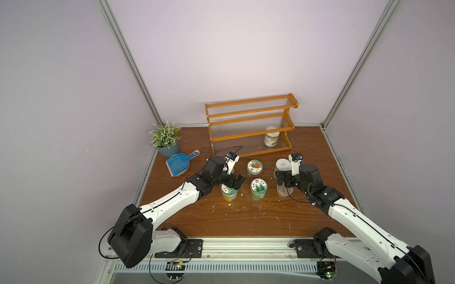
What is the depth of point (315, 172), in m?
0.593
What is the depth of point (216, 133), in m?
0.986
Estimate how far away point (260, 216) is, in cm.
84.2
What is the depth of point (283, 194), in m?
0.855
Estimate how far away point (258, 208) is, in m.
0.862
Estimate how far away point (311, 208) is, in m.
0.864
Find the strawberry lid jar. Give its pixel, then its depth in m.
(254, 167), 0.916 m
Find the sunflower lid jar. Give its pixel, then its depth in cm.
(228, 194), 82.7 cm
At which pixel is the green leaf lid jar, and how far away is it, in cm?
(258, 186), 84.5 cm
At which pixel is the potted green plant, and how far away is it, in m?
(165, 137), 0.972 m
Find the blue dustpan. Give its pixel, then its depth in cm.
(177, 163), 102.8 cm
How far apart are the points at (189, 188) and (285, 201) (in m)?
0.540
